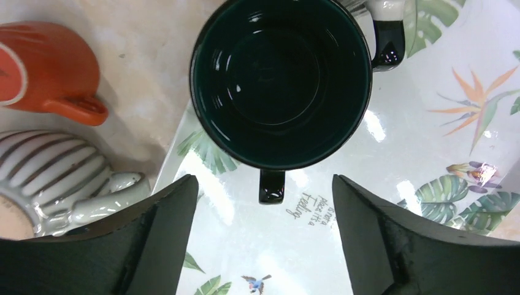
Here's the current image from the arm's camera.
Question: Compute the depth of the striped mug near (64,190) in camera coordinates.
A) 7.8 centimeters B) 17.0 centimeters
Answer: B

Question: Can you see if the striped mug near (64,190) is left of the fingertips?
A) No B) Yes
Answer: B

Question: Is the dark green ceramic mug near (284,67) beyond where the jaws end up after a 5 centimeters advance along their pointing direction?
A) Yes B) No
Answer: A

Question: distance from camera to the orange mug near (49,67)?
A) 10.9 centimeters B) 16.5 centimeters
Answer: B

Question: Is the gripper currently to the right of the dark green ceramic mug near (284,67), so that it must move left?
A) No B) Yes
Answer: A

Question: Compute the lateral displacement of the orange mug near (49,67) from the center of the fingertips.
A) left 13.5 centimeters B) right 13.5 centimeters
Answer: A

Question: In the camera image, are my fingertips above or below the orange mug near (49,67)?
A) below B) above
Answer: A

